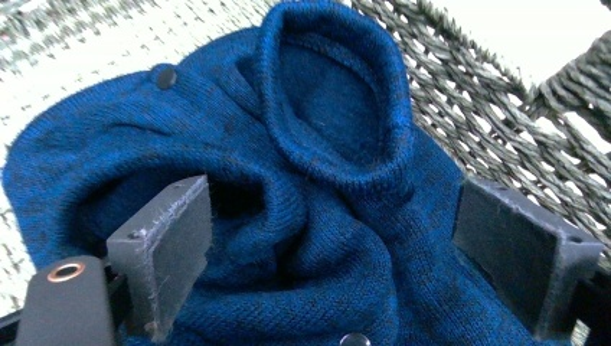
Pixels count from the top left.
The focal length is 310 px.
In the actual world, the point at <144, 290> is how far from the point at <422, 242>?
around 3.5 in
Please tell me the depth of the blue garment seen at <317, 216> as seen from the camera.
around 4.4 in
